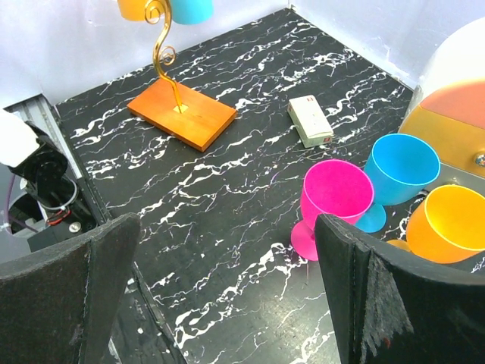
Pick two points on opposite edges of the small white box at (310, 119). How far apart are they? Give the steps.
True size ≈ 6.0 cm
Edge pixels: (296, 127), (323, 114)
Size in the image = sqrt((323 - 296)^2 + (127 - 114)^2) = 30 px
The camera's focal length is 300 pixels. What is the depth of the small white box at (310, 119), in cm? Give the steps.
Distance = focal length * true size / size in the image = 300 * 6.0 / 30 = 60.0 cm
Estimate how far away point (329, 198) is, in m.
0.422
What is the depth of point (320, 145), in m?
0.603
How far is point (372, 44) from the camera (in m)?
0.747
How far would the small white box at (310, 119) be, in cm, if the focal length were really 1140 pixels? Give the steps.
Distance = focal length * true size / size in the image = 1140 * 6.0 / 30 = 228.0 cm
